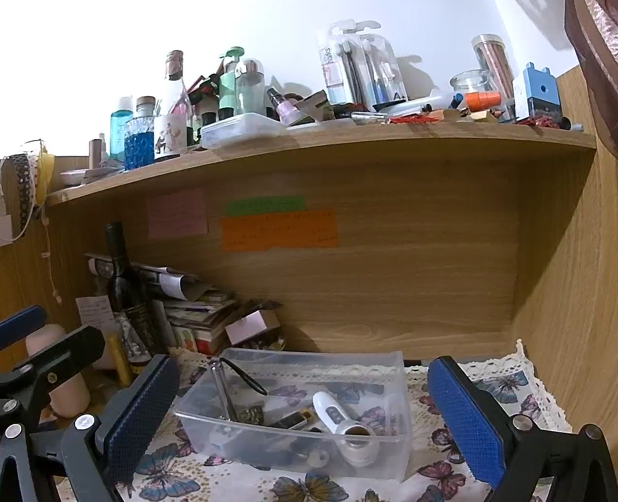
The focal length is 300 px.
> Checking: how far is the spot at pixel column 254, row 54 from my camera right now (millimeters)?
470 millimetres
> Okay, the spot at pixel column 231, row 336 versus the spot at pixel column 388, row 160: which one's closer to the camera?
the spot at pixel column 388, row 160
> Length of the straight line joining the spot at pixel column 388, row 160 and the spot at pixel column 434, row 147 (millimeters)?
131 millimetres
